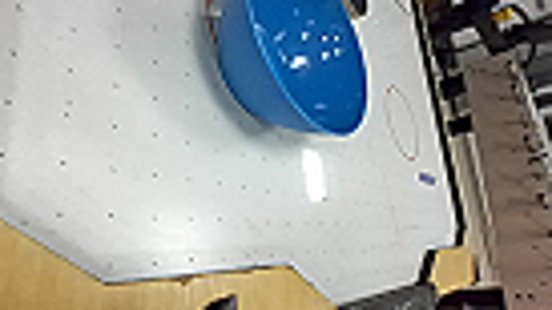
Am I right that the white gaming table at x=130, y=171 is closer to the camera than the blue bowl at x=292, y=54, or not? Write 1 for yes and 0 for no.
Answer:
1
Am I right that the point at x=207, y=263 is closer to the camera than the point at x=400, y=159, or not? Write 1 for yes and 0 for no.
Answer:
1
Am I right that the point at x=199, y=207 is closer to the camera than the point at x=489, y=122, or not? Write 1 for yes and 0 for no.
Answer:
1
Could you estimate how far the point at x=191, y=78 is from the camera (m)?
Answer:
0.27 metres
